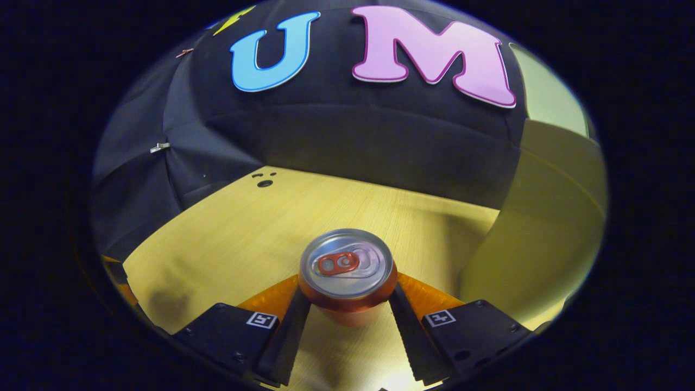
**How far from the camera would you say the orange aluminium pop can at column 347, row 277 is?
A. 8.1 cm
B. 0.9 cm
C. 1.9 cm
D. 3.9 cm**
A.

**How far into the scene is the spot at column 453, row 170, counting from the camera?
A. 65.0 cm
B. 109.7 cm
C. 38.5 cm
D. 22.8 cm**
C.

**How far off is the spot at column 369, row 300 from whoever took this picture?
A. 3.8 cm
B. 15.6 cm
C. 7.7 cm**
C.

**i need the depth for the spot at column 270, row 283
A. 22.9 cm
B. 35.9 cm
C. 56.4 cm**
A.

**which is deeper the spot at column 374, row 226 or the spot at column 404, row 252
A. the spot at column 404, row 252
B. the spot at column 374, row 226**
B.

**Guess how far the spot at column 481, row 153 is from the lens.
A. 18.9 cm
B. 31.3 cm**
B.

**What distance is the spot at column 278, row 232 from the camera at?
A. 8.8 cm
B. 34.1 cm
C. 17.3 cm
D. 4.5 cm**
B.

